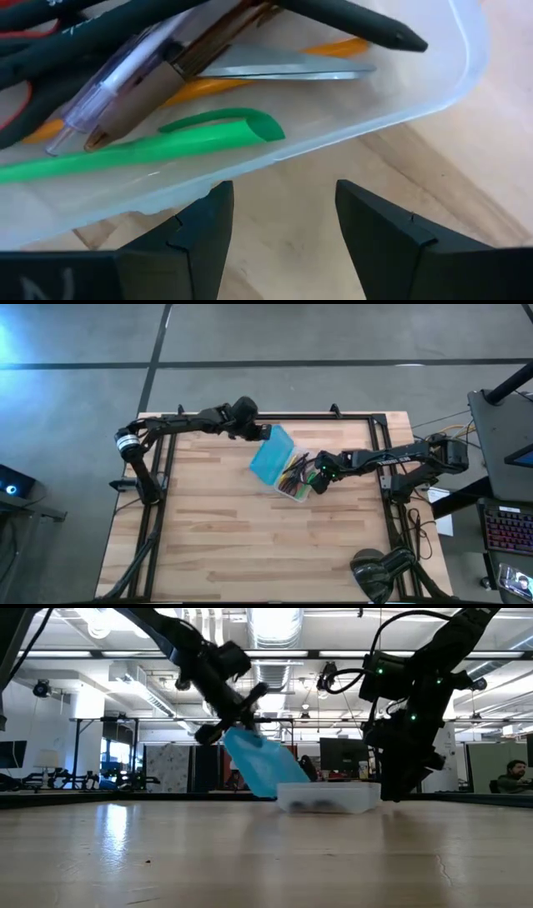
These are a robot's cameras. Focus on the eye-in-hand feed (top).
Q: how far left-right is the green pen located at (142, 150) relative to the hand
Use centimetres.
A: 6.3 centimetres left.
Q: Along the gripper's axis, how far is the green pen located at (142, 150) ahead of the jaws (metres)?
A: 0.014 metres.
